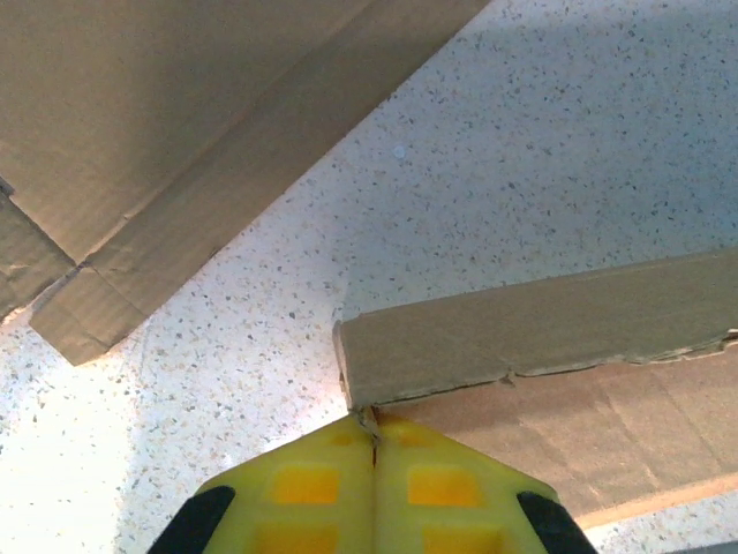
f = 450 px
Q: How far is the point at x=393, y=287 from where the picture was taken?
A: The point at x=393, y=287 sits about 27.3 cm away.
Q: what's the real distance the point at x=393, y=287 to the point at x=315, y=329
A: Around 5.3 cm, point to point.
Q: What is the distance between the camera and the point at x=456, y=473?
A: 7.0 cm from the camera.
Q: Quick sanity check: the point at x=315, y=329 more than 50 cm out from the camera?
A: no
